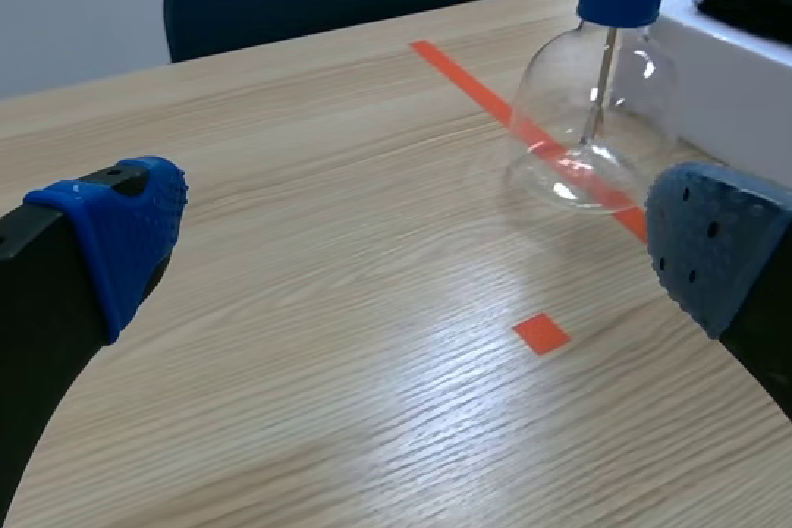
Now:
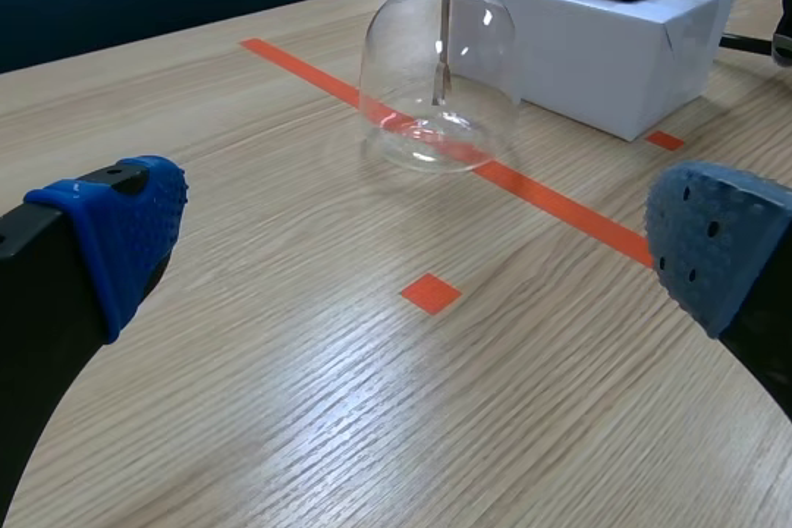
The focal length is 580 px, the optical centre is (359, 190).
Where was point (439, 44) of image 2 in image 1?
[595, 91]
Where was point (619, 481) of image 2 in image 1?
out of view
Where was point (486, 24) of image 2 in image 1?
[646, 77]
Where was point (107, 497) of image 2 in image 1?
[249, 449]
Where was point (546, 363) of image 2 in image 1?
[638, 426]
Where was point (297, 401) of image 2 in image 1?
[404, 406]
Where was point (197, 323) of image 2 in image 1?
[334, 319]
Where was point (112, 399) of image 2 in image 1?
[261, 370]
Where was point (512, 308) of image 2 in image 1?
[618, 365]
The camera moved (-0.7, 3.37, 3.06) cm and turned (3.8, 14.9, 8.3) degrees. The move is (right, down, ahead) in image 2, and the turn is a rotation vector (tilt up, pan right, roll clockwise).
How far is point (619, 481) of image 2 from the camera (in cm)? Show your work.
Same point in image 1: out of view, so can't triangulate
Depth ~ 18.5 cm
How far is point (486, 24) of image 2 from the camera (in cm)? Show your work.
Same point in image 1: (646, 77)
Lens distortion: small
Without the rotation = (646, 77) rotated by (-3.8, -14.9, -8.3) degrees = (460, 98)
Disparity in y = 98 - 24 = 74 px
Pixels from centre = 98 - 190 = -92 px
Depth = (focal length * move down - pixels from centre * move ahead) / disparity = (580 * 3.37 - (-92) * 3.06) / 74 = (1954.6 - (-281.52)) / 74 = 2236.12 / 74 = 30.2 cm
